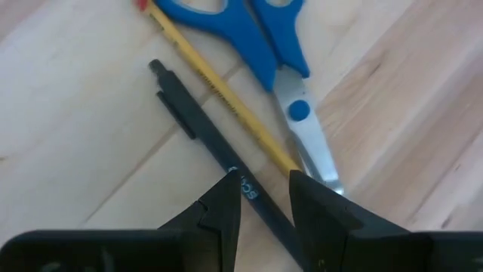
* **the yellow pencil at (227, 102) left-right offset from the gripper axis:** Left by 1.8cm
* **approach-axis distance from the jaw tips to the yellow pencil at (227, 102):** 2.7cm
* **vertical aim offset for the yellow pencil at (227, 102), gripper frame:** Up by 2.9cm
